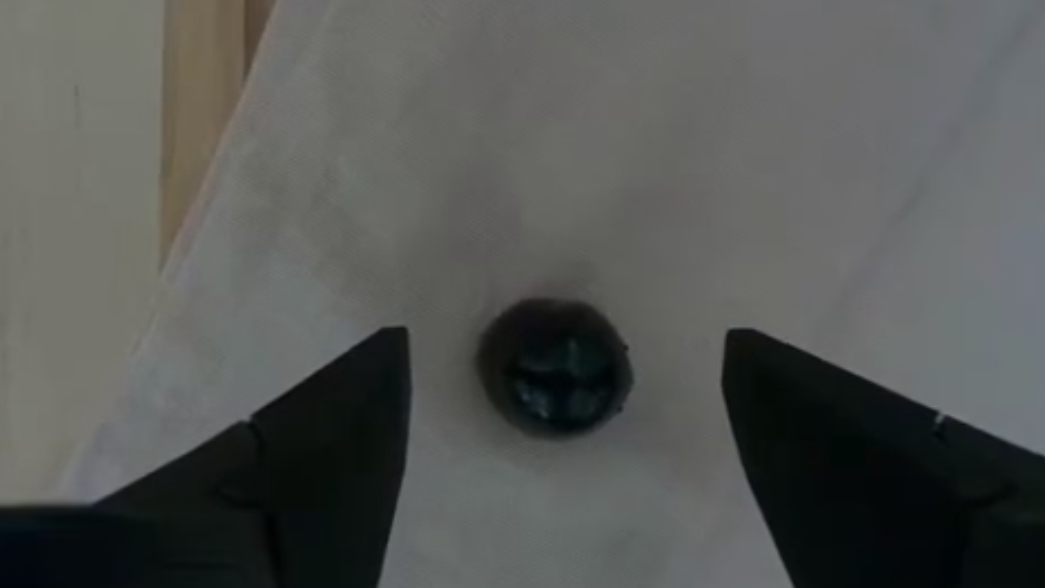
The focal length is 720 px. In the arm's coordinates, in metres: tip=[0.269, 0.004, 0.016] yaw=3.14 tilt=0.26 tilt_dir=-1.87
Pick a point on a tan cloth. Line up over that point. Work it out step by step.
Tan cloth: pixel (776, 83)
Where the gripper would land: (560, 347)
Offset right in the picture ~ 0.040 m
Offset up in the picture ~ 0.045 m
Picture right, in the arm's axes = (cos(yaw), sin(yaw)) = (cos(3.14), sin(3.14)) = (-1.000, 0.002)
Picture up, in the arm's axes = (-sin(yaw), cos(yaw)) = (-0.002, -1.000)
Move = offset right * picture right + offset up * picture up = 0.040 * (-1.000, 0.002) + 0.045 * (-0.002, -1.000) = (-0.040, -0.045) m
Goal = tip + move = (0.269, 0.004) + (-0.040, -0.045) = (0.229, -0.041) m
Distance to move = sqrt((-0.040)**2 + (-0.045)**2) = 0.060 m
Already lined up (within 0.02 m)? 0.060 >= 0.02, so no
